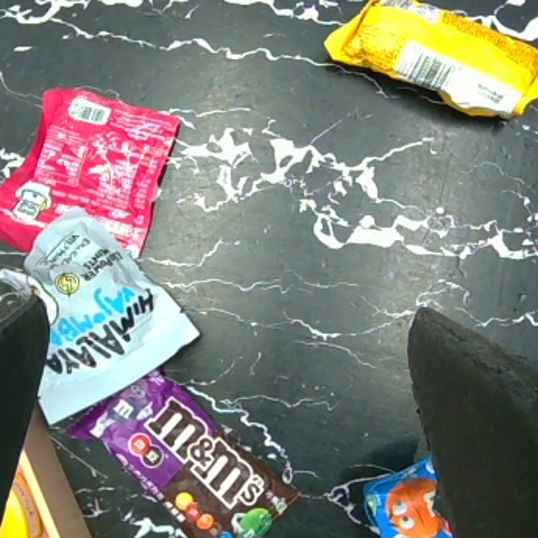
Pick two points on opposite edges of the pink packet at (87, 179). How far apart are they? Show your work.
Real size ≈ 7.7 cm
Opposite edges: (23, 161), (153, 199)
Size in the image = sqrt((153 - 23)^2 + (199 - 161)^2) = 135 px
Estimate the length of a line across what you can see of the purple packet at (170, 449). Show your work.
Real size ≈ 10.8 cm
Opposite edges: (114, 395), (261, 536)
Size in the image = sqrt((261 - 114)^2 + (536 - 395)^2) = 204 px
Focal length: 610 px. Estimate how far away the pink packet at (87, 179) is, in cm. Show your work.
Distance = focal length * real size / size in the image = 610 * 7.7 / 135 = 34.8 cm
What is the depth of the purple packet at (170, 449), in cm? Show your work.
Distance = focal length * real size / size in the image = 610 * 10.8 / 204 = 32.3 cm
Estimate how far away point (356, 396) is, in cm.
34.6
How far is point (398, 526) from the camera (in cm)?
30.3
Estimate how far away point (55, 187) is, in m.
0.351
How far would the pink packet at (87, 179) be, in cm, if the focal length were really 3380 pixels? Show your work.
Distance = focal length * real size / size in the image = 3380 * 7.7 / 135 = 192.8 cm
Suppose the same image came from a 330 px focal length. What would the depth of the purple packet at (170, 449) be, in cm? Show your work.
Distance = focal length * real size / size in the image = 330 * 10.8 / 204 = 17.5 cm
